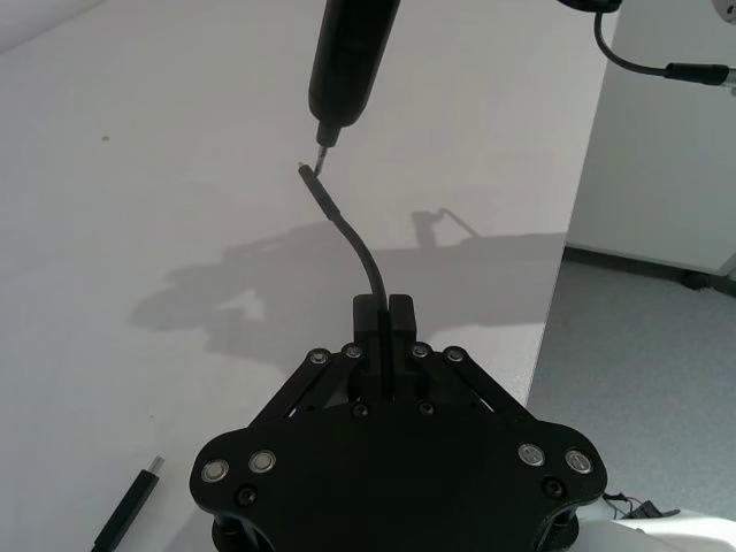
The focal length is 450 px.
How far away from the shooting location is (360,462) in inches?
3.86

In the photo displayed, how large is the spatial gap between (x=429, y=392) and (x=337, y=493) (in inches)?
2.08

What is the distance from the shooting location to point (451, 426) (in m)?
0.106

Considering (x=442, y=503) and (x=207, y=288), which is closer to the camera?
(x=442, y=503)

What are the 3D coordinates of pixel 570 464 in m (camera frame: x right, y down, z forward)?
(0.044, 0.042, 0.097)

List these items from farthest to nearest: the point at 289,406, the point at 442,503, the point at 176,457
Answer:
the point at 176,457
the point at 289,406
the point at 442,503

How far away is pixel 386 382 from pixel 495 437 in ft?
0.155

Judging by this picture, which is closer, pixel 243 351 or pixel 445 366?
pixel 445 366

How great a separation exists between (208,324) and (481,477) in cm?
23.9

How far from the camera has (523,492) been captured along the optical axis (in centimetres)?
9.0

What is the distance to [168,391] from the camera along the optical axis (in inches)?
10.63

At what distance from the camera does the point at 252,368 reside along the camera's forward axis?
0.278m

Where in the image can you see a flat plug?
(128, 522)

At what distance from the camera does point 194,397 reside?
0.879 ft

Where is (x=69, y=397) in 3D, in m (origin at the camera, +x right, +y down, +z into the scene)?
(-0.179, 0.076, 0.267)

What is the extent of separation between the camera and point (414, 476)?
95 mm

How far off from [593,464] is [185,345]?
25.2 centimetres

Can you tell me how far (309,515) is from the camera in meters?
0.087
